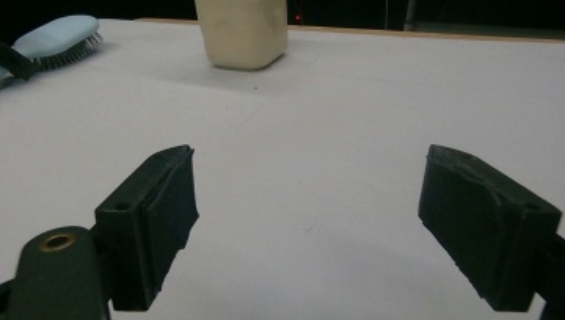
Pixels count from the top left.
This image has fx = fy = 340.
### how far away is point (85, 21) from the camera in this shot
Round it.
Roughly 0.46 m.

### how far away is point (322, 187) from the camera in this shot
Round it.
Roughly 0.21 m.

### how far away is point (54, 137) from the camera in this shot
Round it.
Roughly 0.29 m.

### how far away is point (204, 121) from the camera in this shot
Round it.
Roughly 0.29 m.

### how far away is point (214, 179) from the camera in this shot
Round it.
Roughly 0.22 m.

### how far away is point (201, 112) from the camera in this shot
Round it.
Roughly 0.30 m.

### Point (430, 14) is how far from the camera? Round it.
Roughly 1.47 m.

